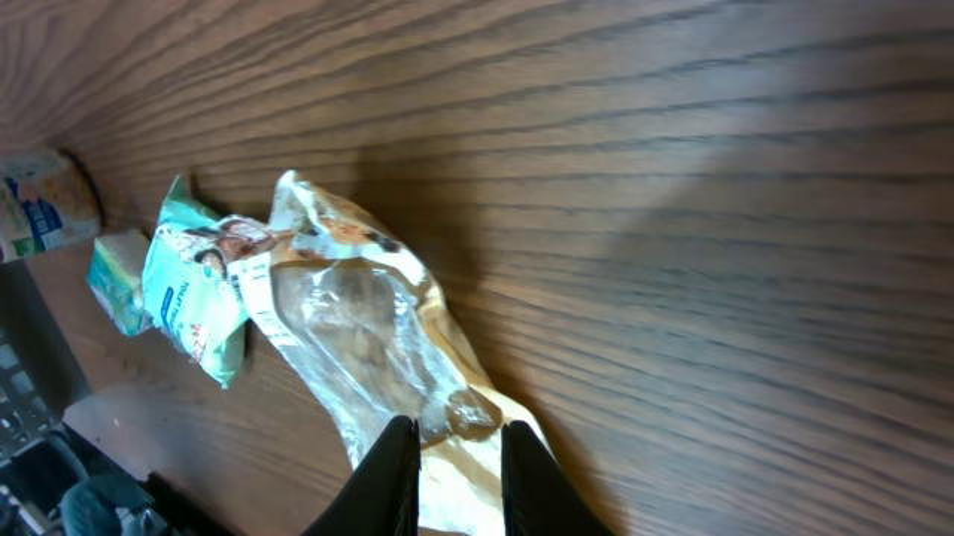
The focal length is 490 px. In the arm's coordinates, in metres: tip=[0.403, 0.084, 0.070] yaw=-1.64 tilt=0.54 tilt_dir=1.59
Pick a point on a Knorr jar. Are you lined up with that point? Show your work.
Knorr jar: at (48, 200)
Spot straight below the gripper: (598, 282)
Offset right in the picture: about -0.359 m
Offset up in the picture: about -0.032 m, ignoring height (the point only appears above the landing spot because of the viewpoint)
Picture right, in the arm's axes = (cos(yaw), sin(yaw)) = (cos(-1.64), sin(-1.64)) = (-0.069, -0.998)
Picture up, in the arm's axes = (-sin(yaw), cos(yaw)) = (0.998, -0.069)
Move = offset right * picture right + offset up * picture up = -0.359 * (-0.069, -0.998) + (-0.032) * (0.998, -0.069) = (-0.007, 0.360) m
New position = tip + move = (0.403, 0.084) + (-0.007, 0.360) = (0.396, 0.444) m
Length of the move = sqrt((-0.007)^2 + 0.360^2) = 0.360 m
Lined up (within 0.02 m)? 0.360 >= 0.02, so no
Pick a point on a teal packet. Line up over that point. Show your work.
Teal packet: at (194, 300)
Spot straight below the gripper: (598, 282)
Offset right in the picture: about -0.205 m
Offset up in the picture: about -0.059 m
Picture right, in the arm's axes = (cos(yaw), sin(yaw)) = (cos(-1.64), sin(-1.64)) = (-0.069, -0.998)
Picture up, in the arm's axes = (-sin(yaw), cos(yaw)) = (0.998, -0.069)
Move = offset right * picture right + offset up * picture up = -0.205 * (-0.069, -0.998) + (-0.059) * (0.998, -0.069) = (-0.045, 0.209) m
New position = tip + move = (0.403, 0.084) + (-0.045, 0.209) = (0.358, 0.293) m
Length of the move = sqrt((-0.045)^2 + 0.209^2) = 0.214 m
Lined up before moving (within 0.02 m)? 0.214 >= 0.02, so no
